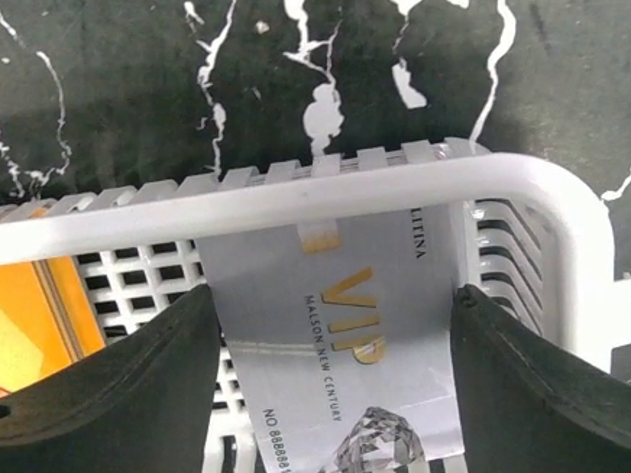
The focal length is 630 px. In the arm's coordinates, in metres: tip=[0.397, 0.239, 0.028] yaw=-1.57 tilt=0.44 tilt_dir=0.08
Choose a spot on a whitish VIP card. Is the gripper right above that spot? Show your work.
Whitish VIP card: at (330, 288)
Where the gripper would land: (334, 296)
Offset right in the image ≈ 0.000 m
Offset up in the image ≈ 0.008 m
Image right, in the arm's axes = (cos(yaw), sin(yaw)) = (cos(-1.57), sin(-1.57)) = (0.001, -1.000)
Image up, in the arm's axes = (-sin(yaw), cos(yaw)) = (1.000, 0.001)
Move = offset right × image right + offset up × image up = 0.000 × (0.001, -1.000) + 0.008 × (1.000, 0.001) = (0.008, 0.000) m
Goal = tip + move = (0.397, 0.239) + (0.008, 0.000) = (0.405, 0.239) m
Length of the move = √(0.008² + 0.000²) = 0.008 m
Lined up (within 0.02 m)? 0.008 < 0.02, so yes
